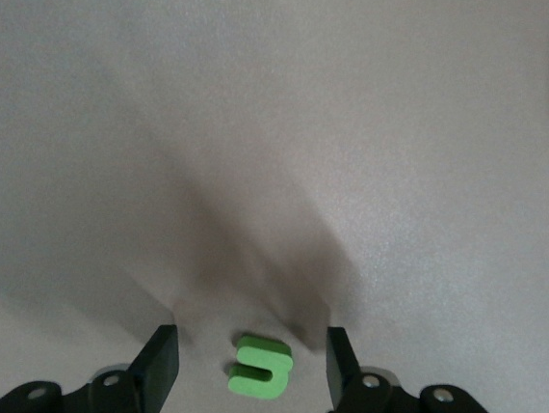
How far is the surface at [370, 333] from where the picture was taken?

Approximately 15.7 cm.

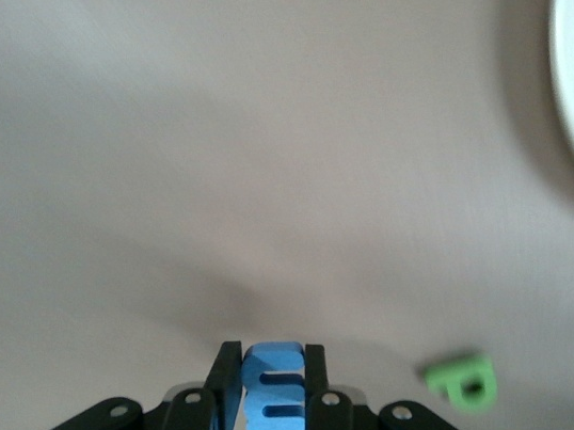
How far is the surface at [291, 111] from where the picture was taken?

Approximately 18.4 cm.

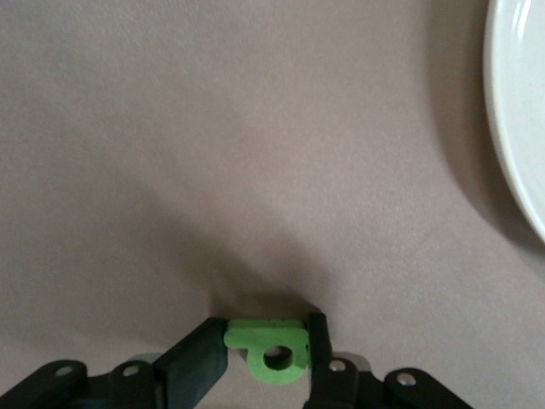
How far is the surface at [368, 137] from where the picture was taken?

Approximately 14.1 cm.

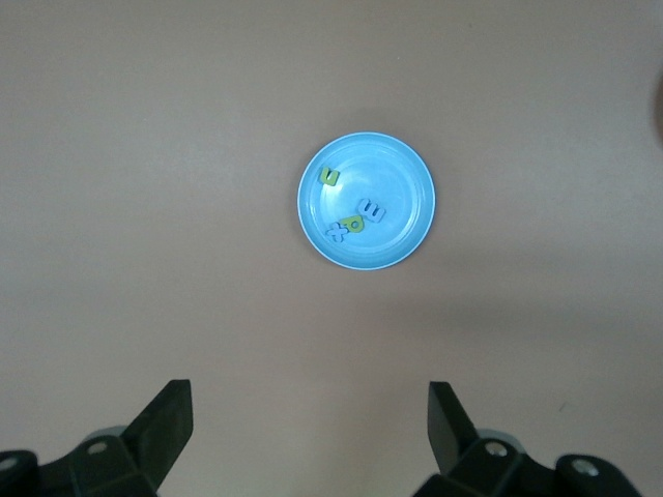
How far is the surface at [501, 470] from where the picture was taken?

Approximately 9.6 cm.

